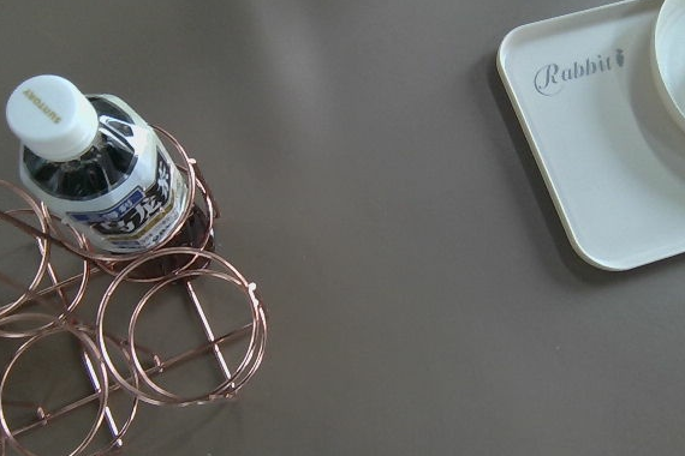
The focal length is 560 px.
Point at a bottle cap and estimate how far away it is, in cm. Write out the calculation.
Pixel: (52, 118)
Edge pixels: (25, 145), (79, 92)
Size in pixels = sqrt((79 - 25)^2 + (145 - 92)^2) = 76 px
Real size: about 3.0 cm
Distance = focal length * real size / size in pixels = 560 * 3.0 / 76 = 22.1 cm
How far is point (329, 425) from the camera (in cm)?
40.3
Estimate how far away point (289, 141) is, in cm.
45.3
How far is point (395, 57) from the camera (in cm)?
47.3
